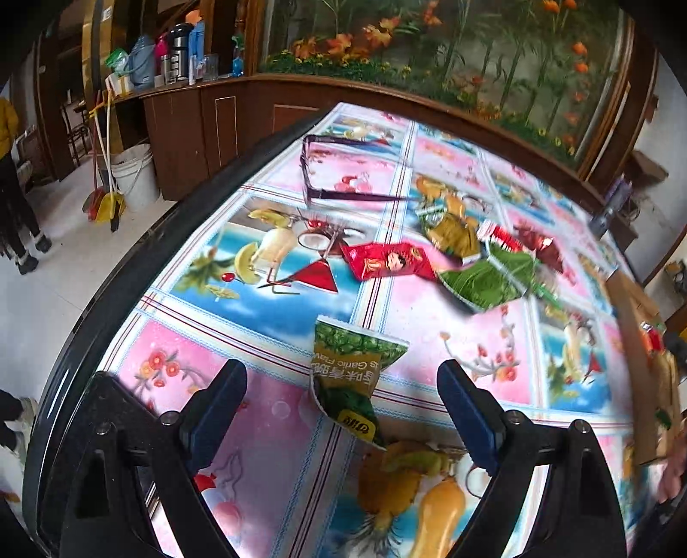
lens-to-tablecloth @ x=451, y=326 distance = 17.6 cm.
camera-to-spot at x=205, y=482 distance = 9.3 cm.
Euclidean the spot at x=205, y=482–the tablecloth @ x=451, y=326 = 18.3 cm.
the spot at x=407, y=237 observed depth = 22.7 cm.
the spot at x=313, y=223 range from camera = 22.0 cm.
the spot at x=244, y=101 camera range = 98.3 cm.
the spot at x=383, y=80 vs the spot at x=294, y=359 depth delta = 76.2 cm.
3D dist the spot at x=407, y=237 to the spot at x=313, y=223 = 8.3 cm.
